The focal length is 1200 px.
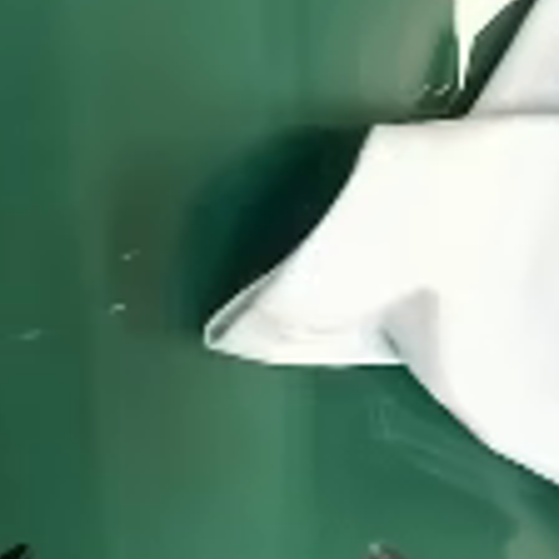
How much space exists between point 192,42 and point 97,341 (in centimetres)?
6.0

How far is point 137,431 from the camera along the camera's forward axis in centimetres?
23.5

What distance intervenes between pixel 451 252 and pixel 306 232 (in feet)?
0.102

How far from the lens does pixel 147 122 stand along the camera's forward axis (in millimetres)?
230

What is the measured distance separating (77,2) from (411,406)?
0.376 ft

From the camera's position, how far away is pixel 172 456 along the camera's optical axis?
24.0 cm

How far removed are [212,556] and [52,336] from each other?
0.060 metres

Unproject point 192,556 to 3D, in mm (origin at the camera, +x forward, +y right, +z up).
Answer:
(245, -18, -57)

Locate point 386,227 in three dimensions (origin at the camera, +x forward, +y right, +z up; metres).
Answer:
(0.248, 0.022, 0.011)

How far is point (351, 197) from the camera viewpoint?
0.243m

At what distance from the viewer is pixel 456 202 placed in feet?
0.837

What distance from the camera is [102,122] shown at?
22.5cm

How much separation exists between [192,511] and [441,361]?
0.062 meters

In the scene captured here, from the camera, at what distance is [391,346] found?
0.257m

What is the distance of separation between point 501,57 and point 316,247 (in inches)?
2.61

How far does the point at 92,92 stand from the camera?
223 mm

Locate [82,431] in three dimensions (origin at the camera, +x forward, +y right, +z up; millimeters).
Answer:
(229, -38, -29)

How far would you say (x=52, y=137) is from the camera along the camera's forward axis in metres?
0.220
